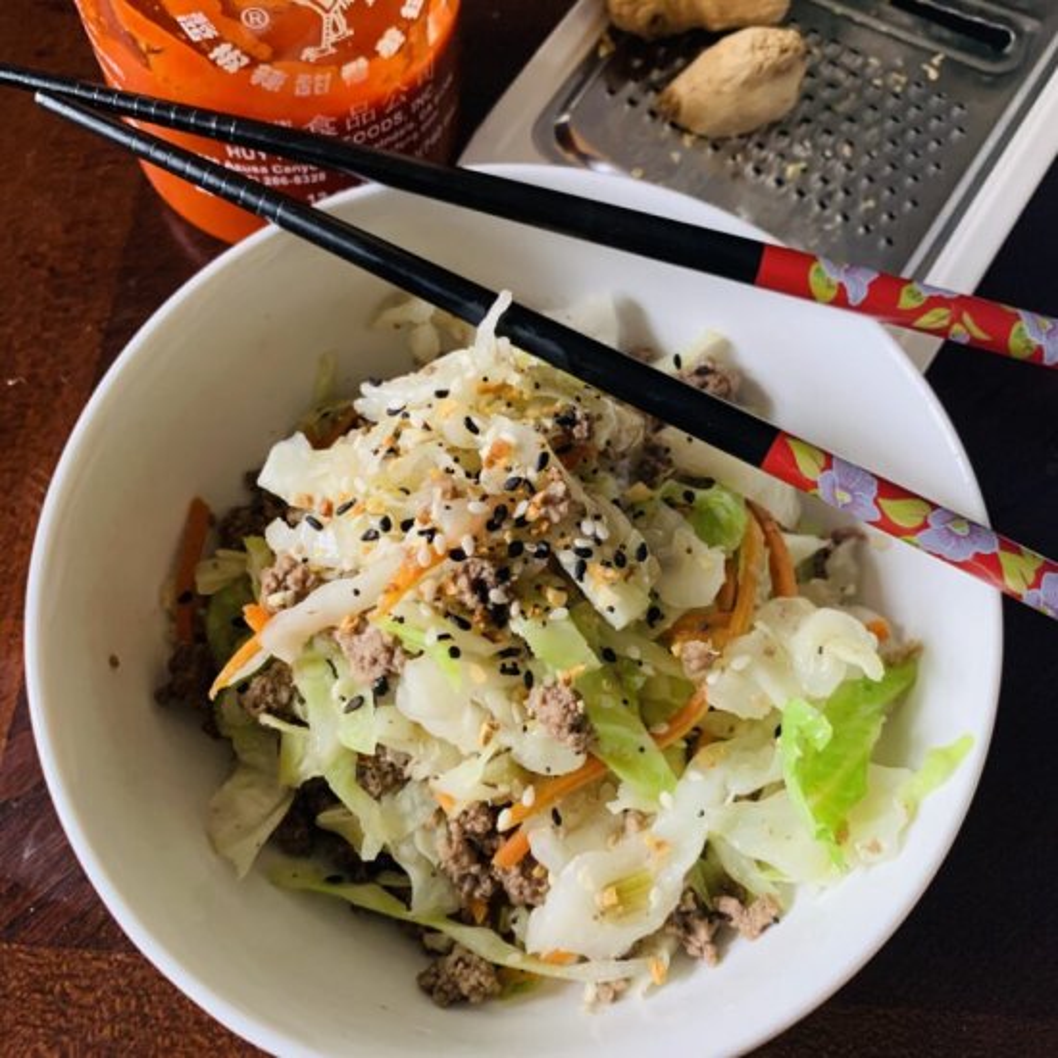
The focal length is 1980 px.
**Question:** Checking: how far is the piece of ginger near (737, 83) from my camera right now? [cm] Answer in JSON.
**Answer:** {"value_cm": 43.7}

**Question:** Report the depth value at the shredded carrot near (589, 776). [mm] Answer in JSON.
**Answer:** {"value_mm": 362}

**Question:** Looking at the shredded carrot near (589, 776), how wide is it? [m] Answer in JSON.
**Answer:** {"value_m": 0.003}

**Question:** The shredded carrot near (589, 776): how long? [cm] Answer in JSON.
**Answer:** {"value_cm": 4.8}

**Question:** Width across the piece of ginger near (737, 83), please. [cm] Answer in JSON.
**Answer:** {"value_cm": 2.1}

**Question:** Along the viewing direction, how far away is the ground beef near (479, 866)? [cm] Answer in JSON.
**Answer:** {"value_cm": 36.7}

